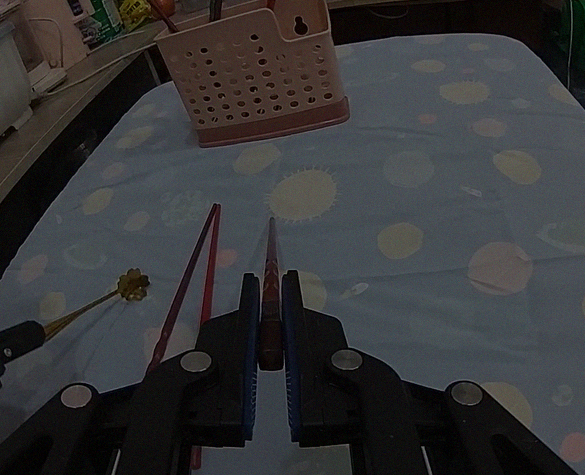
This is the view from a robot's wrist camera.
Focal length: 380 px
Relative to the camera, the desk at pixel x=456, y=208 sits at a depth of twenty-nine centimetres.
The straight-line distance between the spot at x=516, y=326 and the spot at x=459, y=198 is twelve centimetres.
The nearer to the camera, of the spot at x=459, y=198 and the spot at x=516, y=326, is the spot at x=516, y=326.
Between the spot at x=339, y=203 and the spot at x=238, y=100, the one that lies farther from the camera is the spot at x=238, y=100.
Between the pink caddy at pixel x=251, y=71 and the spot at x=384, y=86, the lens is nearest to the pink caddy at pixel x=251, y=71.
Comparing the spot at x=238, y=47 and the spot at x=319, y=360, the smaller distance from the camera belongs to the spot at x=319, y=360.
